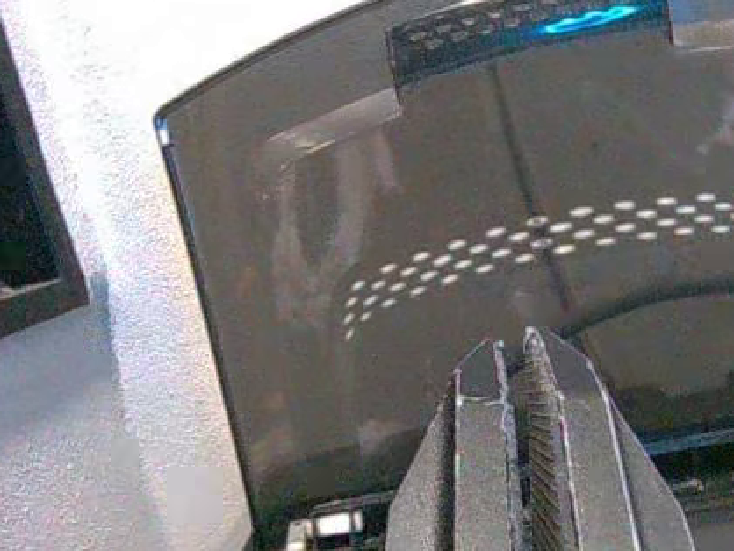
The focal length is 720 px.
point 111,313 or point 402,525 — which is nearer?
point 402,525

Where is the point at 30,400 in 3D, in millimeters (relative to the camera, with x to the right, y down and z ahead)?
(-236, 89, 526)

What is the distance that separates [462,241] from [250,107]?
0.151m

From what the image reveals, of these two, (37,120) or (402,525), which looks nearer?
(402,525)

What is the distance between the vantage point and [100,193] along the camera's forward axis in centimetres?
60.2

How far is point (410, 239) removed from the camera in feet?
1.423

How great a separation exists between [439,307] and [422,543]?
36.6cm

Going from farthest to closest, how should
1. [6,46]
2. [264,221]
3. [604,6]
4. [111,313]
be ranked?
[111,313], [6,46], [264,221], [604,6]

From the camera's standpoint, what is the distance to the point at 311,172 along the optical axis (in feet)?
1.432

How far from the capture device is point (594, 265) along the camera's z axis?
0.420 meters

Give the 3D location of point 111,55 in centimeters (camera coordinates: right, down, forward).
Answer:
(-20.3, -17.6, 58.6)

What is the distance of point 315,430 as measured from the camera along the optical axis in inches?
17.99

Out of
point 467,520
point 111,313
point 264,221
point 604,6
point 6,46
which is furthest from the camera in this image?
point 111,313

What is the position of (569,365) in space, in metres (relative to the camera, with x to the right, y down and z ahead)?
(0.026, 0.012, 0.092)

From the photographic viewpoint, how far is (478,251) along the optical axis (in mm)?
429

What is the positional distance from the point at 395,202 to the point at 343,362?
0.105m

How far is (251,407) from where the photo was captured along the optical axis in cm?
45.9

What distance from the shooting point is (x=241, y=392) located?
0.459 m

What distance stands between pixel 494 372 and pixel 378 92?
1.135 ft

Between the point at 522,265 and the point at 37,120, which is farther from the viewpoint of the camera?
the point at 37,120

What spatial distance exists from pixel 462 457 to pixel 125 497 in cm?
58.4

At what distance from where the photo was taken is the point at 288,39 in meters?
0.428

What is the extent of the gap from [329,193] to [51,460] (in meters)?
0.290
